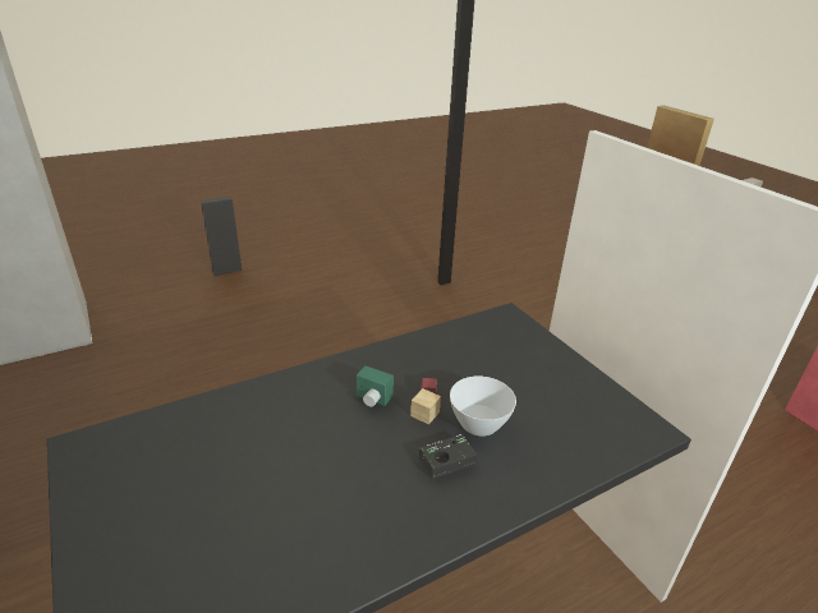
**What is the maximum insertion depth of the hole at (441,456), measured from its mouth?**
Approx. 1.3 cm

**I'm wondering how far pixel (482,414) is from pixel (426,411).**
Approx. 11.5 cm

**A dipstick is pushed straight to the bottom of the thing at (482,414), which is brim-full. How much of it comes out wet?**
Approx. 5.6 cm

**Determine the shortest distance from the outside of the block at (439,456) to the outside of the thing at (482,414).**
Approx. 1.9 cm

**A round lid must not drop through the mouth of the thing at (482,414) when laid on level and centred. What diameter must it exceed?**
Approx. 12.2 cm

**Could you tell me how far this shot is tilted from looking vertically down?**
Approx. 58°

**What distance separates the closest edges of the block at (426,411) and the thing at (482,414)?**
Approx. 2.3 cm

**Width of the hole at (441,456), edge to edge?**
Approx. 2.7 cm

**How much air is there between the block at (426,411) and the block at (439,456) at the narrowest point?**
Approx. 6.9 cm

